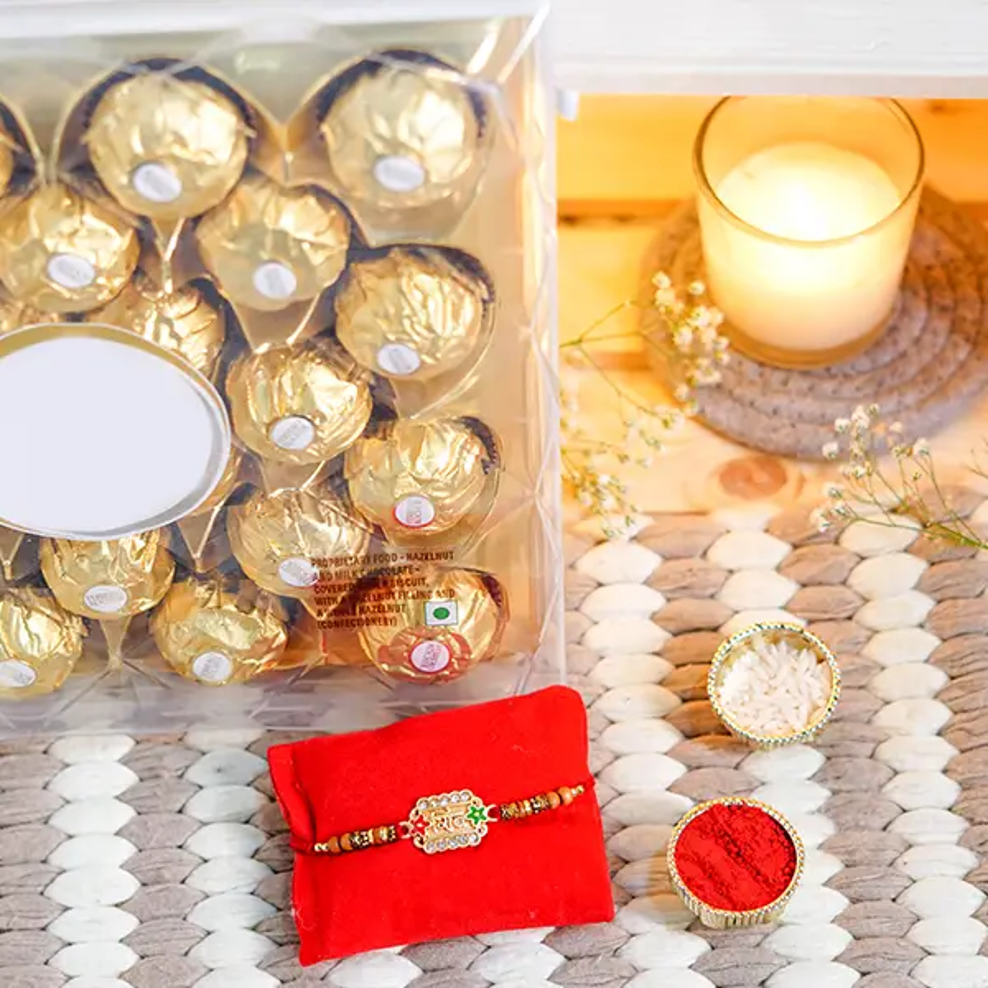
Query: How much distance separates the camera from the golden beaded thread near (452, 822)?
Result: Approximately 61.1 cm
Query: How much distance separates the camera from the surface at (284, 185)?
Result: Approximately 53.9 cm
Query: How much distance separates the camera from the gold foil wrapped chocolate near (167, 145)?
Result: Approximately 52.5 cm
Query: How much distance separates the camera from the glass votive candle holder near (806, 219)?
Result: Approximately 67.7 cm
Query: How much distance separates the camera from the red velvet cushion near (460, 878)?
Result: Approximately 60.8 cm
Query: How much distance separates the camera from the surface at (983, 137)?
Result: Approximately 72.8 cm
